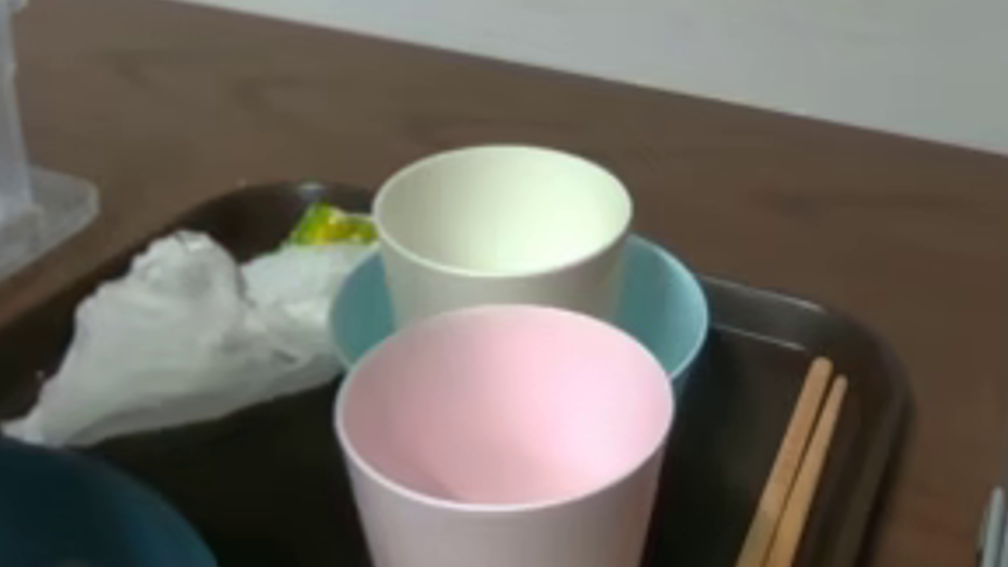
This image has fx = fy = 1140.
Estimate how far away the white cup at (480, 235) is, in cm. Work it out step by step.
Real size ≈ 7.1 cm
Opposite edges: (380, 240), (628, 228)
Size in the image = sqrt((628 - 380)^2 + (240 - 228)^2) = 248 px
Depth = focal length * real size / size in the image = 1140 * 7.1 / 248 = 32.6 cm
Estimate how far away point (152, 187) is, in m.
0.524
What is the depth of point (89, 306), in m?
0.390
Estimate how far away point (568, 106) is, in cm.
62.9
